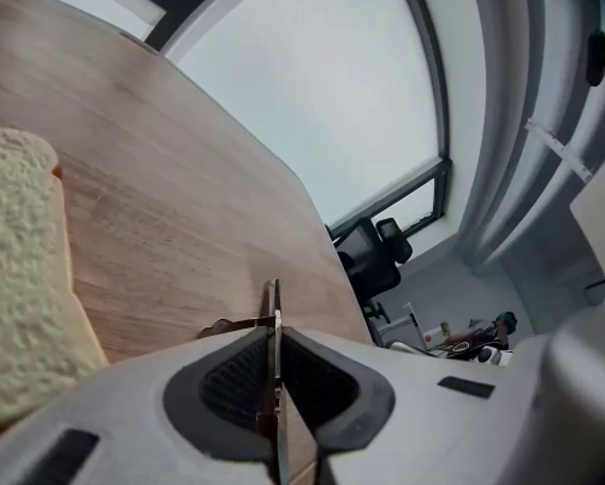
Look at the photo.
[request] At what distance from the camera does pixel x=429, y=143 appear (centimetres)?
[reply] 118.5 centimetres
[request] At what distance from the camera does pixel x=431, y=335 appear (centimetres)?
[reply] 215.5 centimetres
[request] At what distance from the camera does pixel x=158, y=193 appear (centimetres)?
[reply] 11.5 centimetres
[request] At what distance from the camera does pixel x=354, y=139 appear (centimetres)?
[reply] 101.2 centimetres
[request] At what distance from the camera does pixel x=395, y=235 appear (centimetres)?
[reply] 130.4 centimetres
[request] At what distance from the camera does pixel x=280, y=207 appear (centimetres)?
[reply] 33.5 centimetres
